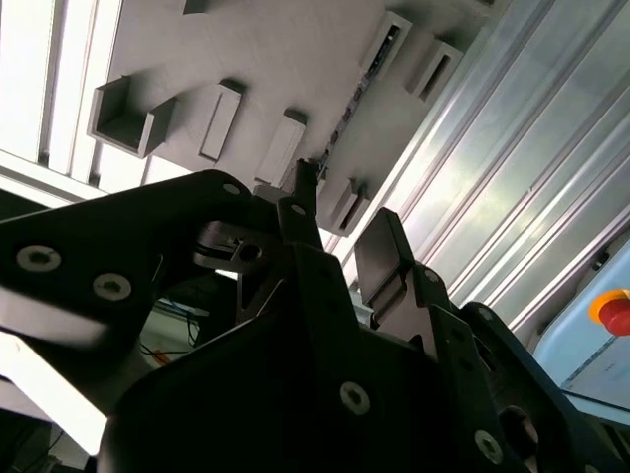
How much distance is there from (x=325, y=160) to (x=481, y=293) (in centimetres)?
19.4

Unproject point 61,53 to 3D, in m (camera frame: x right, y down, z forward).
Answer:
(-0.174, -0.125, 0.265)

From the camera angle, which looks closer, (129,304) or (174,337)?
(129,304)

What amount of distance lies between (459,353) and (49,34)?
315mm

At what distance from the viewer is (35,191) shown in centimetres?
32.1

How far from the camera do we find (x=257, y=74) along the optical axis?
0.262 meters

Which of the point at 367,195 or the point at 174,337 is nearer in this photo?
the point at 367,195

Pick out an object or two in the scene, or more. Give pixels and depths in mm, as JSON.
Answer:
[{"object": "fixture", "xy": [281, 148], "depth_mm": 280}, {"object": "ram", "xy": [360, 81], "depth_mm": 259}]

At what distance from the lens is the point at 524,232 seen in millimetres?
327

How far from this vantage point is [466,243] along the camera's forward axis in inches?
13.18

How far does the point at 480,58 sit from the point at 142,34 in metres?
0.222

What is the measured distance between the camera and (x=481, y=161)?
0.296 metres

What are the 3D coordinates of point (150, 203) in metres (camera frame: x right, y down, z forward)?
(-0.037, -0.007, 0.088)

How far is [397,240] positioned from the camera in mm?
133

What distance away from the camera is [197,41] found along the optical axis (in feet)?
0.829

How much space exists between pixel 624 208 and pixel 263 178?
28.8 centimetres

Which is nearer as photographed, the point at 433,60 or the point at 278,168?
the point at 433,60

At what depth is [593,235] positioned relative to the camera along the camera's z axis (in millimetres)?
326
